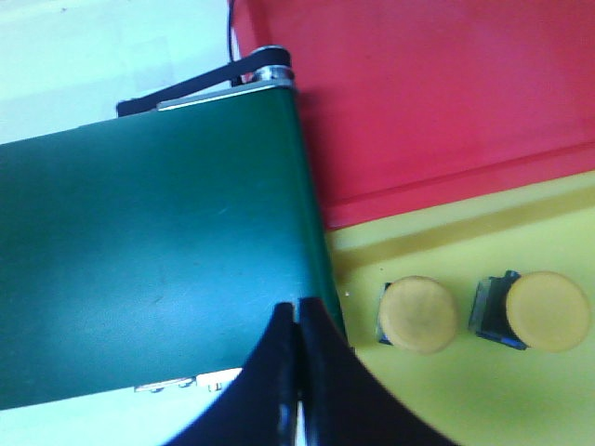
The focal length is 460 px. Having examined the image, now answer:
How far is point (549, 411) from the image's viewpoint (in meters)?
0.28

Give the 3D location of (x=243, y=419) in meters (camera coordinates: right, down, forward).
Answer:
(-0.007, 0.030, 0.067)

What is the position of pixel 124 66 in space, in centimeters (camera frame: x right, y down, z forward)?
(-13.2, -11.3, 35.7)

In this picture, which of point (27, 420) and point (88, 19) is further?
point (88, 19)

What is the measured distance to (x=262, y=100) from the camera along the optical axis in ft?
0.86

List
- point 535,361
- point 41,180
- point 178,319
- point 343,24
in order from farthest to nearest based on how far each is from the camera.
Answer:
point 343,24, point 535,361, point 41,180, point 178,319

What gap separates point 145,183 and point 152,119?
0.125 feet

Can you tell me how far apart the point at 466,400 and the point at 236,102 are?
22.8 centimetres

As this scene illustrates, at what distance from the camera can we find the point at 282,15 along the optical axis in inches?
13.93

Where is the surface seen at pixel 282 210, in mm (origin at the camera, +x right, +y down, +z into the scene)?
(-7, -1, 250)

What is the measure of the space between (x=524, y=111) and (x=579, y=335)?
0.17 m

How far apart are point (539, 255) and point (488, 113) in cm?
10.4

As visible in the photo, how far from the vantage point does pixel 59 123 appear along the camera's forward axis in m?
0.35

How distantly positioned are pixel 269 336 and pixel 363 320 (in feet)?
0.72

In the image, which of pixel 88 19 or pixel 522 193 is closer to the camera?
pixel 522 193

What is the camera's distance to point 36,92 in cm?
35.9

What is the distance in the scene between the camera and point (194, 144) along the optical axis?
0.26 m

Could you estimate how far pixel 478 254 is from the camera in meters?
0.30

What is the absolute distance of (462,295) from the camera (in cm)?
30.0

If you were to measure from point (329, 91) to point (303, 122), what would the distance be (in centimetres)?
3.1

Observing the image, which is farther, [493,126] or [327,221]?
[493,126]

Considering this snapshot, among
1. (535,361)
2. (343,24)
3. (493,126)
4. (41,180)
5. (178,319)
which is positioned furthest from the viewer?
(343,24)

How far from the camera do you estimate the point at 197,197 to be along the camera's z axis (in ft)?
0.84
